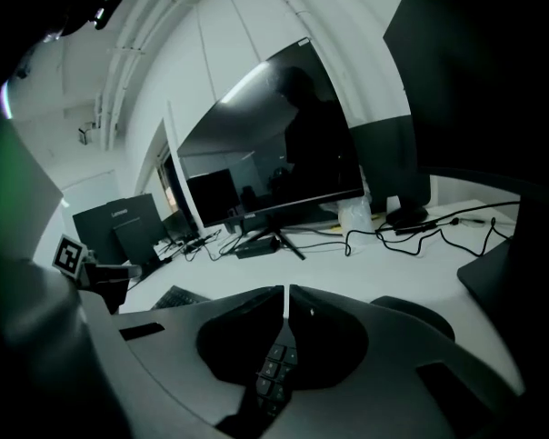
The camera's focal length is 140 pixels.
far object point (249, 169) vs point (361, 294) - Point (249, 169)
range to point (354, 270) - 20.6 cm
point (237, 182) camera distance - 38.6 cm
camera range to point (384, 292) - 14.3 cm
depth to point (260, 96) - 25.3 cm
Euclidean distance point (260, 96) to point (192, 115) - 74.3 cm
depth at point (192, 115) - 67.5 cm
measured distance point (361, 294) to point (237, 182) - 39.0 cm
